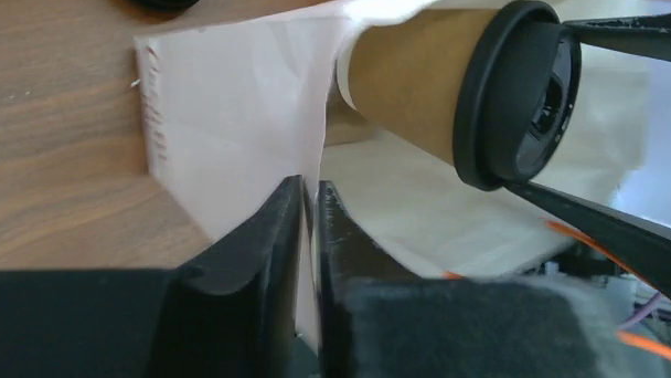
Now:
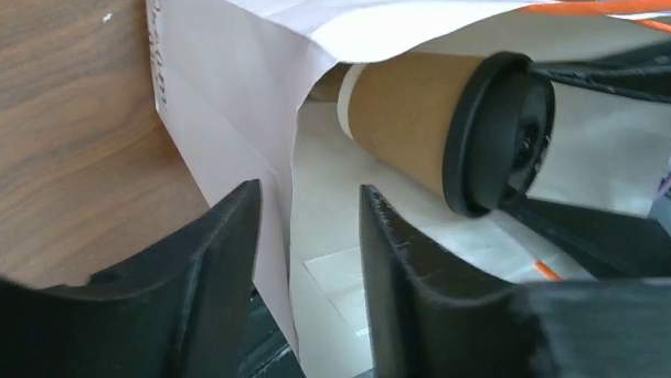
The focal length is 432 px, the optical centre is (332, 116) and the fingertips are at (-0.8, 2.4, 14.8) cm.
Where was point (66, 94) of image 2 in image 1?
[82, 150]
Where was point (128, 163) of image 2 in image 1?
[128, 223]
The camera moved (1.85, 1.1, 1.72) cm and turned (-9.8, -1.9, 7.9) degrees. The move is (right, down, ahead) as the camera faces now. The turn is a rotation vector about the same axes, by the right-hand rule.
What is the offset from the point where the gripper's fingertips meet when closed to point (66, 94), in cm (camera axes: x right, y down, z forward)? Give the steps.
Same point in image 1: (82, 150)
Lens distortion: small
Corrected for the turn = (82, 150) rotated by (9.8, 1.9, -7.9) degrees = (104, 109)
Parallax in x = 104 - 66 = 38 px
Pixels from centre = 104 - 332 = -228 px
Depth = (focal length * move right - pixels from centre * move ahead) / parallax = (432 * 1.85 - (-228) * 1.72) / 38 = (799.2 - (-392.16)) / 38 = 1191.36 / 38 = 31.4 cm
Right of the camera: about -19.6 cm
Down from the camera: about -1.6 cm
From the fingertips = (right, down, depth) - fingertips = (-19.6, -1.6, 31.4) - (-0.8, 2.4, 14.8) = (-18.8, -4.0, 16.6) cm
Between the fingers? no
